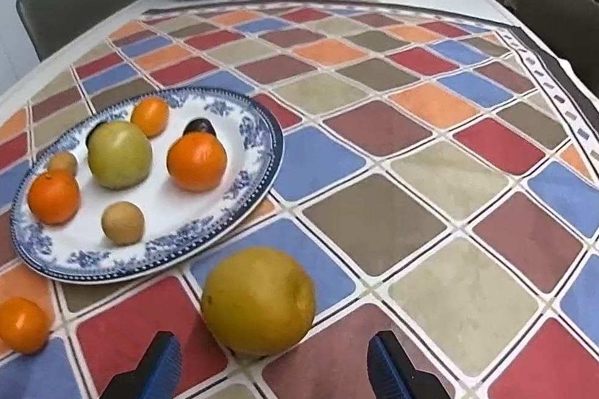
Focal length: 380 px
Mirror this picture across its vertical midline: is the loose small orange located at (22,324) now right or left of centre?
right

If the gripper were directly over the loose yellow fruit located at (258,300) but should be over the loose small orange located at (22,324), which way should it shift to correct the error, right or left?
left

